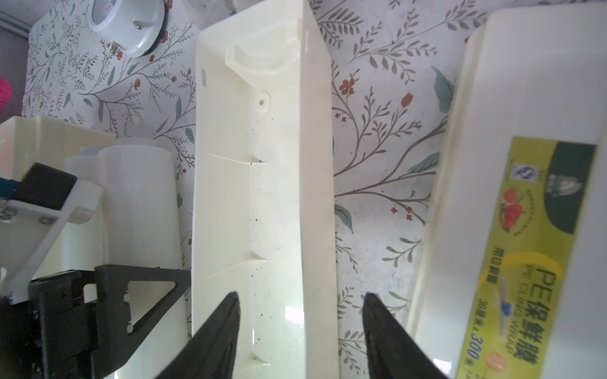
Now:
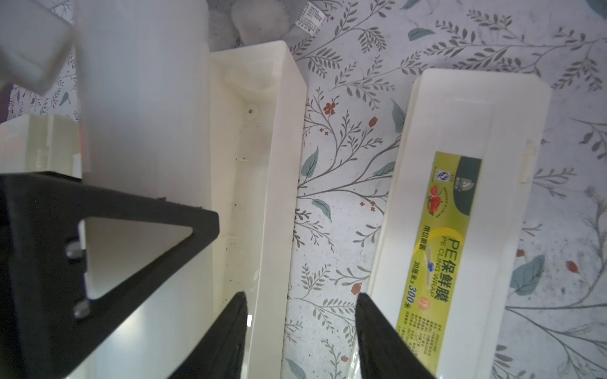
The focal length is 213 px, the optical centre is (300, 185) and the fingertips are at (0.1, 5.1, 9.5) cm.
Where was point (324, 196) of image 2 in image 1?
[343, 200]
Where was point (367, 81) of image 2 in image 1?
[397, 46]
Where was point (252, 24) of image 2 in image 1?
out of view
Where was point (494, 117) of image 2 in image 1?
out of view
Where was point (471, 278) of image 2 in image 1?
[579, 333]
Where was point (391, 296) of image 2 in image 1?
[443, 346]
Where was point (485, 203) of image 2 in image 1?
[599, 216]
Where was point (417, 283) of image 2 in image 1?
[484, 331]
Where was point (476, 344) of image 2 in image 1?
out of view
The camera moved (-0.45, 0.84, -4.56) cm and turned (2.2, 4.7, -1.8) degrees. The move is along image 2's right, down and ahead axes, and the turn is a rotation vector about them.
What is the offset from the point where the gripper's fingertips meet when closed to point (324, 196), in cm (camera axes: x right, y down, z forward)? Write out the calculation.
In image 1: (343, 200)
Lens distortion: small
Corrected for the turn = (343, 200) rotated by (-2.2, -4.7, 1.8) degrees = (325, 209)
Parallax in y = 209 - 196 = 13 px
Pixels from centre = 209 - 185 = 24 px
Depth = (focal length * move down - pixels from centre * move ahead) / parallax = (213 * 0.84 - 24 * (-4.56)) / 13 = (178.92 - (-109.44)) / 13 = 288.36 / 13 = 22.2 cm
Right of the camera = (x - centre x) * depth / focal length = (324 - 300) * 22.2 / 213 = 2.5 cm
Down from the camera = (y - centre y) * depth / focal length = (196 - 185) * 22.2 / 213 = 1.1 cm
Offset = (right, down, depth) - fingertips = (2.5, 1.1, 22.2) - (0.1, 5.1, 9.5) = (2.4, -4.0, 12.7) cm
Between the fingers? no
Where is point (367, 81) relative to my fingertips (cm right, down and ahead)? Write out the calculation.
In image 1: (397, 46)
Lens distortion: small
Corrected for the turn = (397, 46) rotated by (-2.2, -4.7, 1.8) degrees = (379, 64)
Parallax in y = 64 - 81 = -17 px
Pixels from centre = 64 - 185 = -121 px
Depth = (focal length * move down - pixels from centre * move ahead) / parallax = (213 * 0.84 - (-121) * (-4.56)) / (-17) = (178.92 - 551.76) / (-17) = -372.84 / (-17) = 21.9 cm
Right of the camera: about 6.9 cm
Down from the camera: about -10.0 cm
Offset = (right, down, depth) - fingertips = (6.9, -10.0, 21.9) - (0.1, 5.1, 9.5) = (6.8, -15.1, 12.4) cm
Between the fingers? no
